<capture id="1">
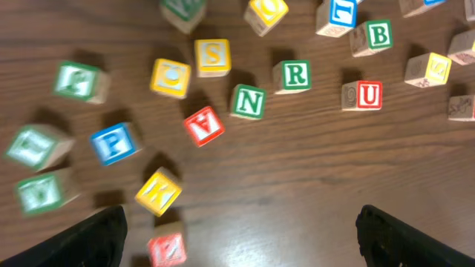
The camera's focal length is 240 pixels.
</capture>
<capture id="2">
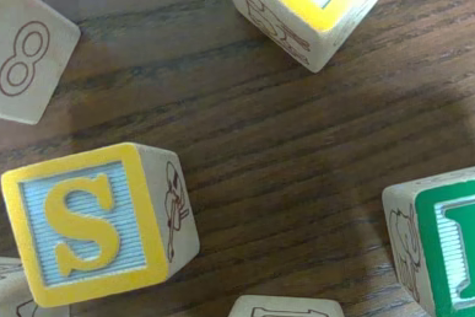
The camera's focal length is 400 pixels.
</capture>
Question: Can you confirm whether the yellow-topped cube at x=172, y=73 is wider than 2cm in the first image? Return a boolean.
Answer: true

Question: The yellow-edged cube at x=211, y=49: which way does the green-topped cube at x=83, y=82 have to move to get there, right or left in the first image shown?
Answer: right

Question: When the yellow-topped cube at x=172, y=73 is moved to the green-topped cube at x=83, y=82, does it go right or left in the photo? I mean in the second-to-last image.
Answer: left

